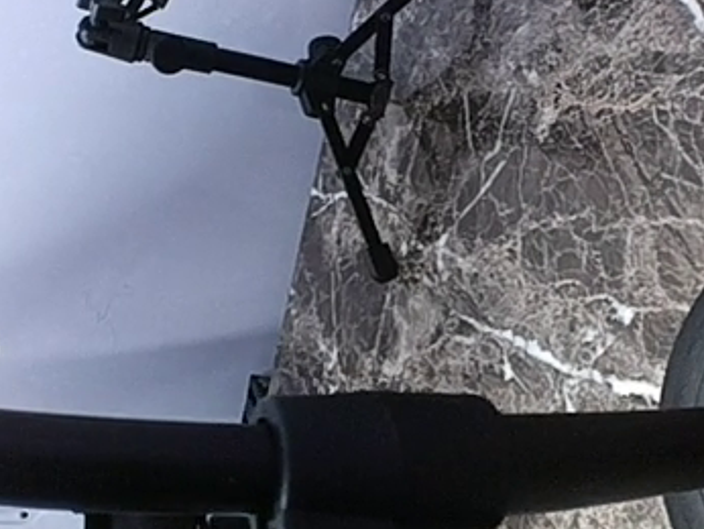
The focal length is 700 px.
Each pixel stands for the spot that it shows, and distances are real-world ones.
The segment joining the point at x=332, y=359 and the point at x=202, y=361 has a length of 191 millimetres.
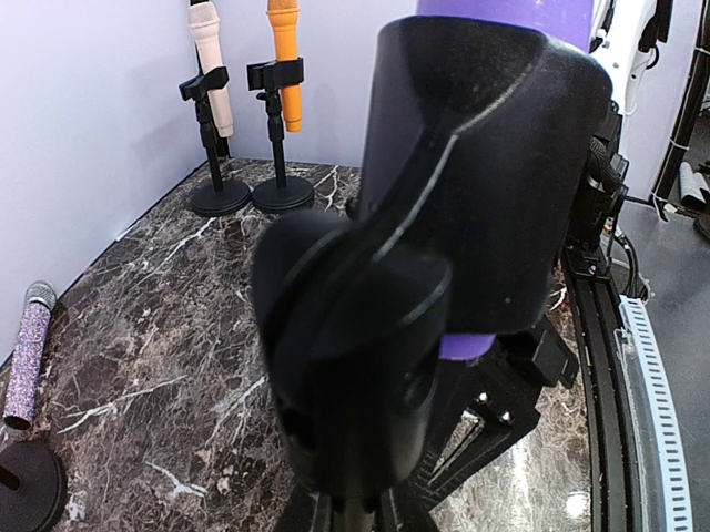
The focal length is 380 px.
The segment joining the point at x=125, y=70 and the point at x=316, y=166 has a length of 417 millimetres.
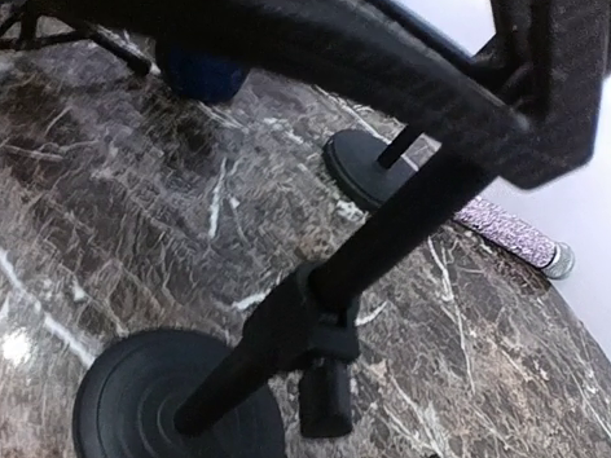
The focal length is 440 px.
The segment joining the point at x=344, y=102 and the point at x=51, y=219 has a length of 379 millimetres.
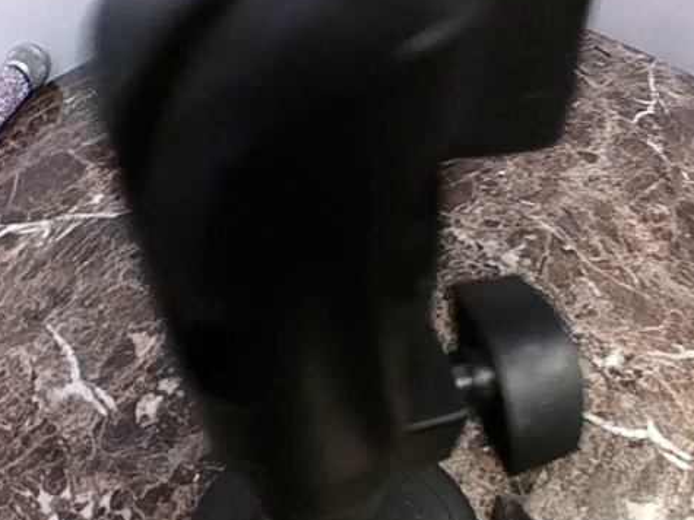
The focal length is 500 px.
The segment joining the point at x=46, y=306 and the point at x=154, y=446 has a length of 111 millimetres.
